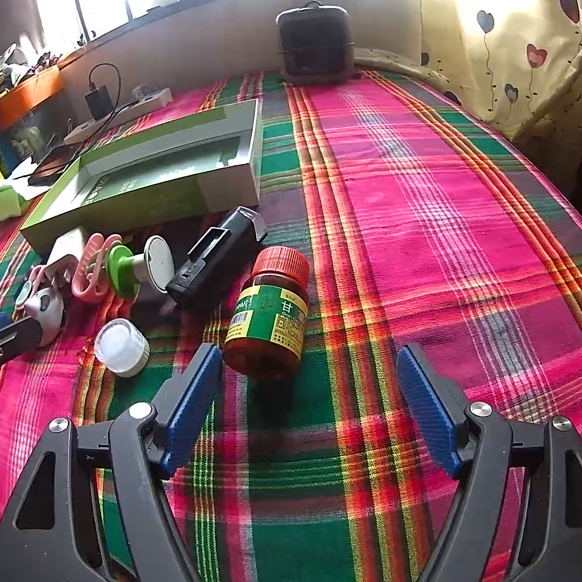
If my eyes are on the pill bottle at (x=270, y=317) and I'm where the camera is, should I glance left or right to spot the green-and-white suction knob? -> Left
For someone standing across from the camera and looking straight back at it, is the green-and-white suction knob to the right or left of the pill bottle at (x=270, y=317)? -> Right
